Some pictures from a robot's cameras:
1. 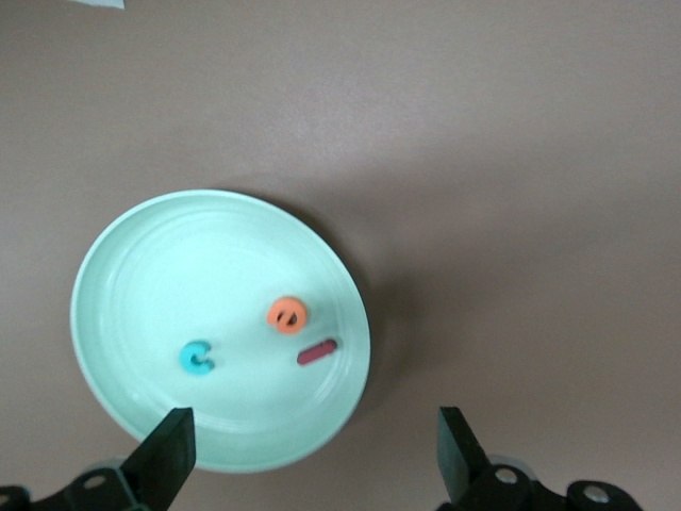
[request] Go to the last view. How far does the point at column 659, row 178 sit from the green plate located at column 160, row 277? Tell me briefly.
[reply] Straight line: 32.8 centimeters.
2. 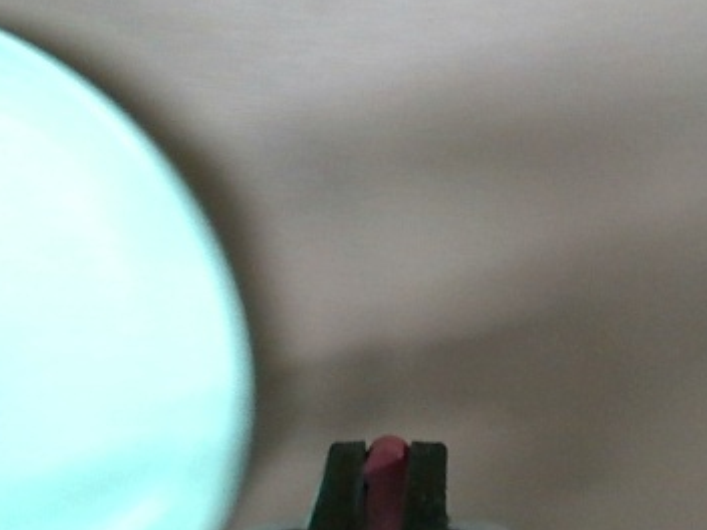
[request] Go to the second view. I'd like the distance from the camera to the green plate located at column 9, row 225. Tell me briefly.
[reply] Roughly 23.3 centimeters.
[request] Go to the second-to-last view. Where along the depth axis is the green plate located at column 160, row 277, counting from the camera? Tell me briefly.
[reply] About 27.9 centimeters.
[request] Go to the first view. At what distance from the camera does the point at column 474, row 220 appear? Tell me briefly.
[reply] I'd estimate 26.6 centimeters.
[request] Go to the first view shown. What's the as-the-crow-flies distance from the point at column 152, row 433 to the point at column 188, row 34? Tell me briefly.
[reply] Around 22.9 centimeters.
